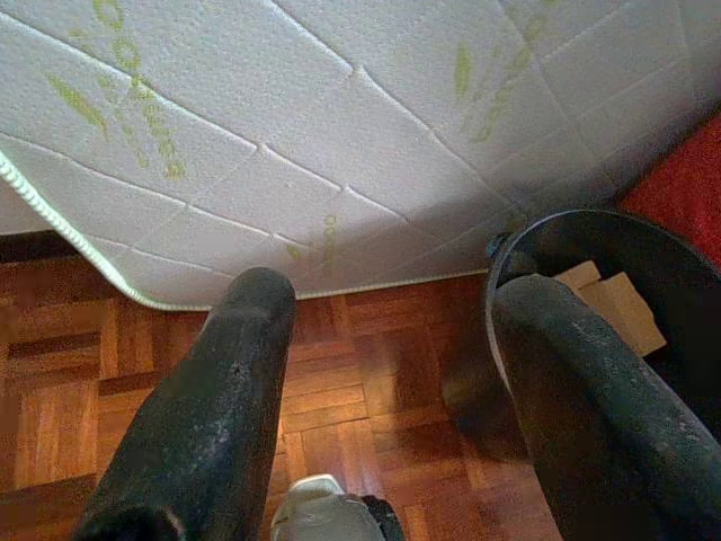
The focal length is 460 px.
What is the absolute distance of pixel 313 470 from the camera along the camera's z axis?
620 millimetres

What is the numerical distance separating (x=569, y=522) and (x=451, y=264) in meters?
0.652

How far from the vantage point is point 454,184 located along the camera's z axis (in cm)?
50.4

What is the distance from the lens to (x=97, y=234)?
0.453 metres

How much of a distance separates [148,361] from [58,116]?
1.395 feet

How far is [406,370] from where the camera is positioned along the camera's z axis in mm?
695

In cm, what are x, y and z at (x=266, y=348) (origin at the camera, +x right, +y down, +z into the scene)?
(-1.5, 1.3, 7.4)

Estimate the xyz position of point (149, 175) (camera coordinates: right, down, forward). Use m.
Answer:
(-0.180, -0.080, 0.388)

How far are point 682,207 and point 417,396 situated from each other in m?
0.412

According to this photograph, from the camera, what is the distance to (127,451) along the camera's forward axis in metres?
0.057

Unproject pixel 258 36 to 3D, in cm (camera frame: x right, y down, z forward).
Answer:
(-6.6, -14.8, 29.1)

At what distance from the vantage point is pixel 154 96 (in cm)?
31.5

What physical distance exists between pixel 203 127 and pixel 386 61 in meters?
0.147

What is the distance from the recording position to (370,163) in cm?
43.7

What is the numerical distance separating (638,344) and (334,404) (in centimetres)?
40.7

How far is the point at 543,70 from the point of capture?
1.217ft

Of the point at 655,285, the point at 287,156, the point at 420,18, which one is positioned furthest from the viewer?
the point at 655,285

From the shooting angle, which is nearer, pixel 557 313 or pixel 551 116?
pixel 557 313

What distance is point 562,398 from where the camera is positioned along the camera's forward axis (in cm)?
7.3

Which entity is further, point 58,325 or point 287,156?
point 58,325

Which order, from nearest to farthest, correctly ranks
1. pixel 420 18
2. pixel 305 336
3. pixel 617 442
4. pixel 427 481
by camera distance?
pixel 617 442 < pixel 420 18 < pixel 427 481 < pixel 305 336

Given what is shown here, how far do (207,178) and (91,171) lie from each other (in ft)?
0.294

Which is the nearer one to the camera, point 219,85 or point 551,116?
point 219,85
